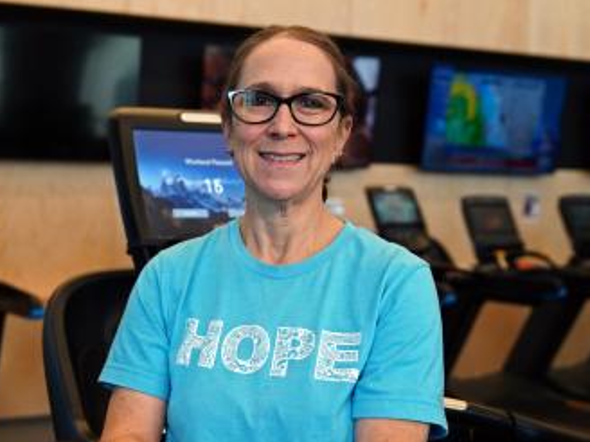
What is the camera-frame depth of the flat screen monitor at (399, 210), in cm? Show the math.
Edge pixels: (366, 188), (425, 228)
Actual size across the view ~ 38.6 cm
Size in pixels = sqrt((425 - 366)**2 + (228 - 188)**2) = 71 px
Focal length ~ 960 px
Depth = focal length * actual size / size in pixels = 960 * 38.6 / 71 = 521.9 cm
